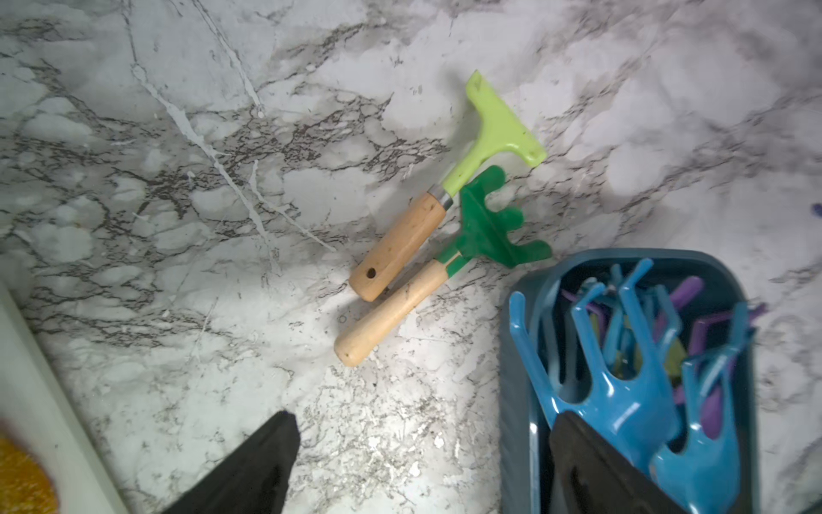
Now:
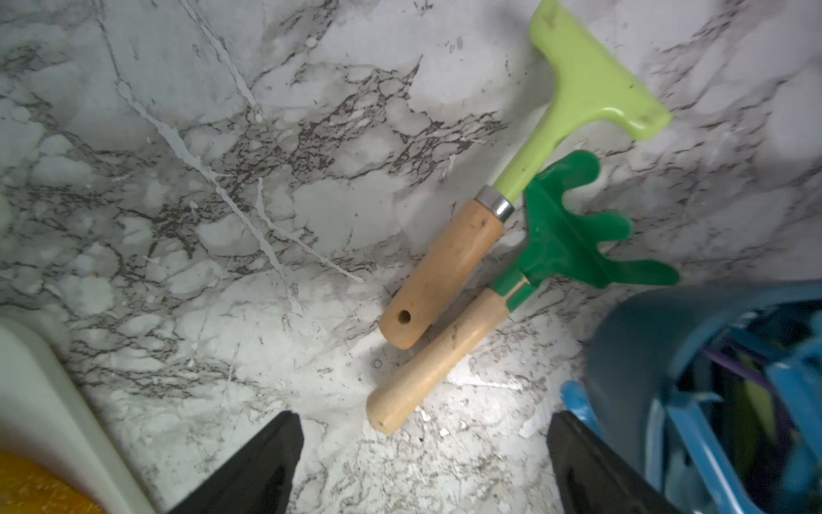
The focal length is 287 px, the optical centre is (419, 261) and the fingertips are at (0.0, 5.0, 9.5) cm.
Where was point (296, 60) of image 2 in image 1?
[297, 78]
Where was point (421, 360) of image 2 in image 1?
[380, 309]
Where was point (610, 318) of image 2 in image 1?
[515, 288]
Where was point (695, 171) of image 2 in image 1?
[567, 195]
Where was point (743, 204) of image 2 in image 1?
[594, 220]
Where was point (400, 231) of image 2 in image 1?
[368, 214]
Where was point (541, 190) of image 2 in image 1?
[471, 195]
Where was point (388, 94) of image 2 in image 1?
[366, 114]
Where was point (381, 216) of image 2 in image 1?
[354, 202]
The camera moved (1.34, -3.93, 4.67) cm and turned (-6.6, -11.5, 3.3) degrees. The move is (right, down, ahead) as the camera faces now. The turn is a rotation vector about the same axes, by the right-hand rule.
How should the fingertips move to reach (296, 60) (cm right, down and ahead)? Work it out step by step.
Match in image 1: (297, 78)
Lens distortion: small
Corrected for the turn = (297, 78) rotated by (6.6, 11.5, -3.3) degrees = (342, 49)
Shift in x = 342 - 296 = 46 px
Pixels from centre = 342 - 419 = -77 px
Depth = (focal length · move right - pixels from centre · move ahead) / shift = (287 · 1.34 - (-77) · 4.67) / 46 = (384.58 - (-359.59)) / 46 = 744.17 / 46 = 16.2 cm
Right of the camera ≈ -6.9 cm
Down from the camera ≈ -10.7 cm
From the fingertips = (right, down, depth) - fingertips = (-6.9, -10.7, 16.2) - (0.0, 5.0, 9.5) = (-6.9, -15.7, 6.7) cm
Would the fingertips close on that exact spot? no
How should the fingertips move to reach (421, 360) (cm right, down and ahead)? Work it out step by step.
Match in image 1: (380, 309)
Lens distortion: small
Corrected for the turn = (380, 309) rotated by (6.6, 11.5, -3.3) degrees = (440, 276)
Shift in y = 276 - 360 = -84 px
Pixels from centre = 276 - 261 = 15 px
Depth = (focal length · move down - pixels from centre · move ahead) / shift = (287 · (-3.93) - 15 · 4.67) / (-84) = (-1127.91 - 70.05) / (-84) = -1197.96 / (-84) = 14.3 cm
Right of the camera ≈ 0.1 cm
Down from the camera ≈ 4.6 cm
From the fingertips = (right, down, depth) - fingertips = (0.1, 4.6, 14.3) - (0.0, 5.0, 9.5) = (0.1, -0.4, 4.8) cm
Would the fingertips close on that exact spot? no
